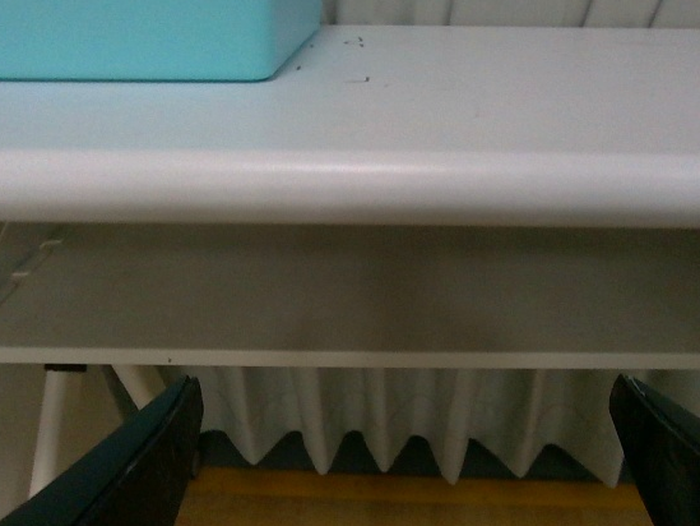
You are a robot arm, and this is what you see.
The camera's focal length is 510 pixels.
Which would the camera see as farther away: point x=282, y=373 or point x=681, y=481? point x=282, y=373
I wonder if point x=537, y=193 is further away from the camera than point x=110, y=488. yes
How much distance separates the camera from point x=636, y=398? 9.0 centimeters
